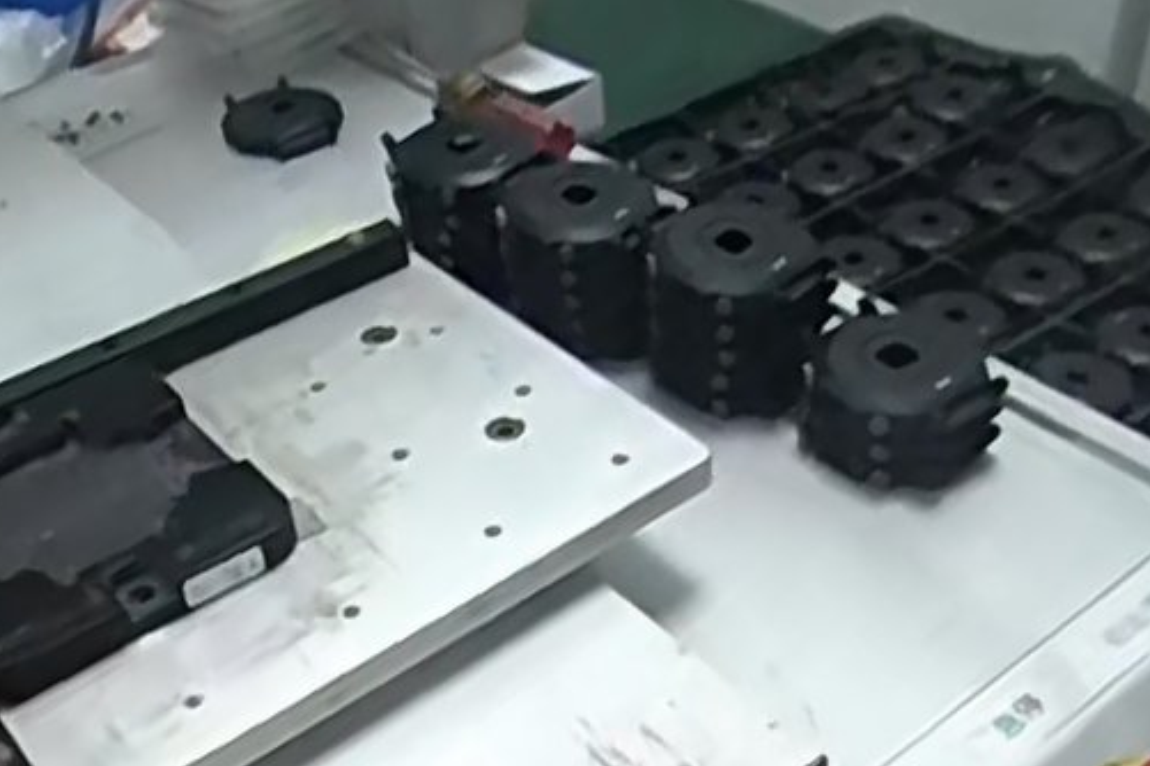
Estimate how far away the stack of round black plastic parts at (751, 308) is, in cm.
43.3
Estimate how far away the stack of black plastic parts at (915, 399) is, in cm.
41.0
